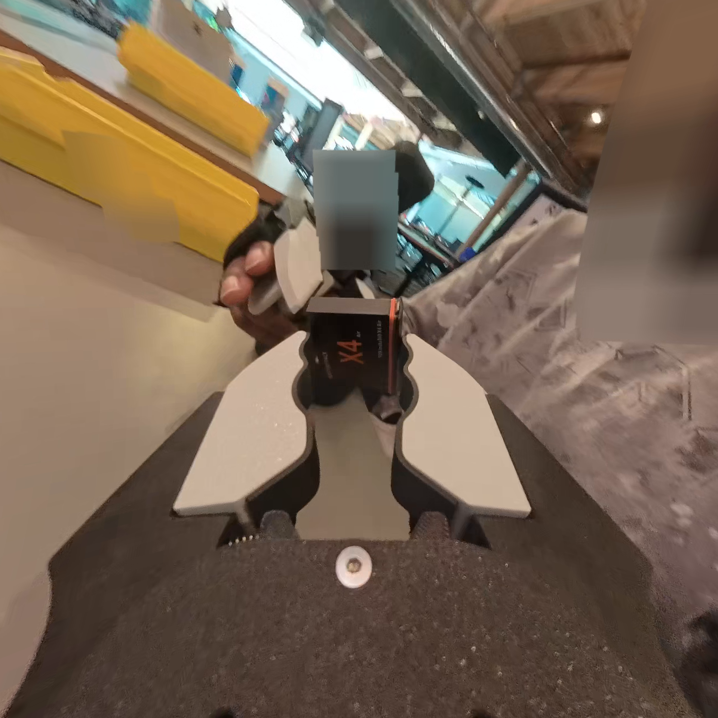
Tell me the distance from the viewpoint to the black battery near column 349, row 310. About 12.5 cm from the camera.
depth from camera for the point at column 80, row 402 About 19.9 cm from the camera.
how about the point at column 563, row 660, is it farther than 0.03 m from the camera yes
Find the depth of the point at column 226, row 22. About 384.1 cm from the camera.
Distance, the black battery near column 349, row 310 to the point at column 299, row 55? About 656.7 cm apart.
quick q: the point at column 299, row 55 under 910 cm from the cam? yes
